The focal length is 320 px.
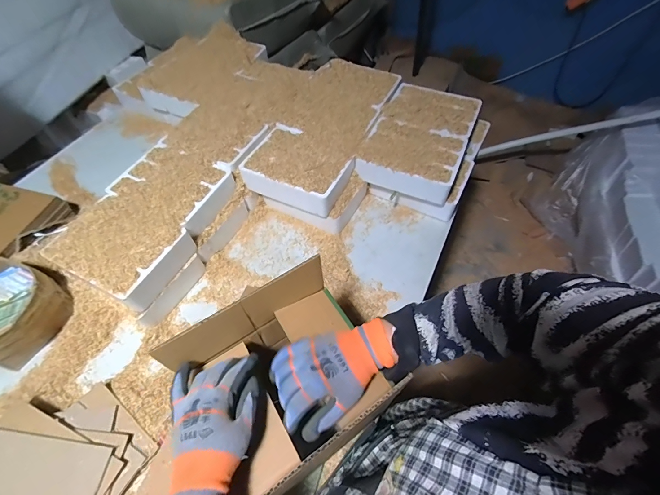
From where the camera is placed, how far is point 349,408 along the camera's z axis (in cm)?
39.1

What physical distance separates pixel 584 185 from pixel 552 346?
1.85 metres

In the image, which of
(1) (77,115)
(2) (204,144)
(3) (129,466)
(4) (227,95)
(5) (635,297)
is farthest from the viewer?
(1) (77,115)

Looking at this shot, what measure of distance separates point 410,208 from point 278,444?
0.66 m

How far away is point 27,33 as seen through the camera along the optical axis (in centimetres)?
129.0

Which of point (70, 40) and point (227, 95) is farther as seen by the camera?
point (70, 40)

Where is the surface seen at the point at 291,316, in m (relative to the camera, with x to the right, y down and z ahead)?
(-0.057, 0.104, 0.484)

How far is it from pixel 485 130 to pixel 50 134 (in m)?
2.09

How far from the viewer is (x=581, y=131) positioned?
170.7 cm

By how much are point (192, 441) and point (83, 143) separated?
110.2 cm

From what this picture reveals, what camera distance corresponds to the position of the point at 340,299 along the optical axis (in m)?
0.73

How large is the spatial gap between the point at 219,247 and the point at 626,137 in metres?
1.96

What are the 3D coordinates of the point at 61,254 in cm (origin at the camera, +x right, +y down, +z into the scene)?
(-53.7, 1.5, 64.7)

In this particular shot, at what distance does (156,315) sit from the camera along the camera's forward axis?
2.337ft

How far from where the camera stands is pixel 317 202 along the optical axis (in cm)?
75.1

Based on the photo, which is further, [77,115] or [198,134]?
[77,115]

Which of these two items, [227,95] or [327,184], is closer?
[327,184]

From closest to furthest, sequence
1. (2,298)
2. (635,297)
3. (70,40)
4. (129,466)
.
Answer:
1. (635,297)
2. (129,466)
3. (2,298)
4. (70,40)

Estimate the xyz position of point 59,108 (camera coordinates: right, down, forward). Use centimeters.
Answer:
(-123.1, -63.3, 147.2)

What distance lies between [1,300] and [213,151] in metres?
0.52

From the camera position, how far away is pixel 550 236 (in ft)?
5.73

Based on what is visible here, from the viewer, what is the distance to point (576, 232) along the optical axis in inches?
69.93

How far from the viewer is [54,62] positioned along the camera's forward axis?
1.41m
